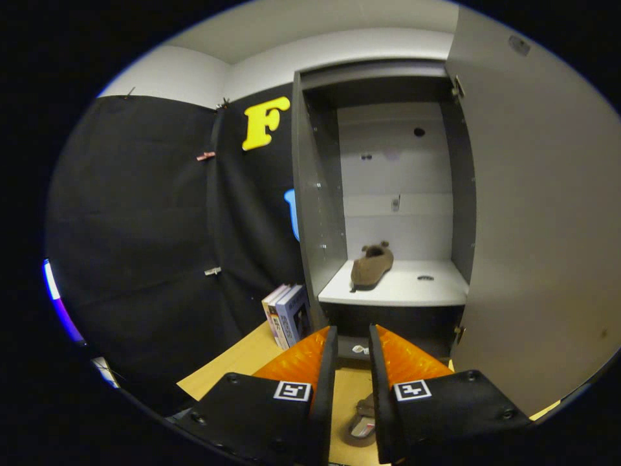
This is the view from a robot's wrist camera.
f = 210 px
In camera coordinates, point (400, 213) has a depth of 0.62 m.
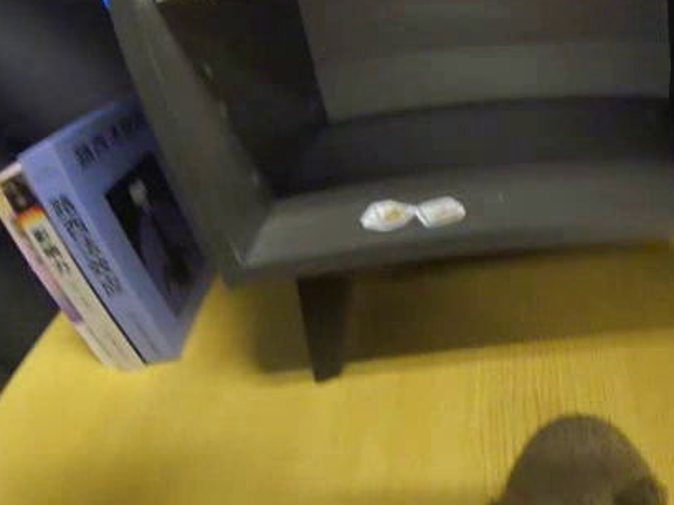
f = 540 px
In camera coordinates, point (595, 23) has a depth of 0.48 m.
